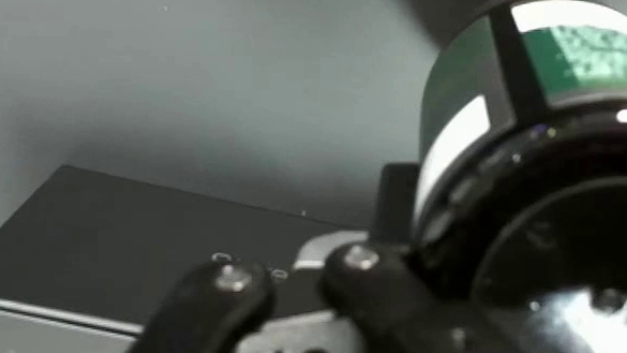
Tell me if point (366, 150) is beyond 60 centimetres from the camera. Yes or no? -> No
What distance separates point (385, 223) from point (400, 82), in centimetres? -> 13.5 centimetres
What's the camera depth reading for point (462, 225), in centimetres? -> 12.2 centimetres
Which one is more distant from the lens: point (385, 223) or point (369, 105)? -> Point (369, 105)
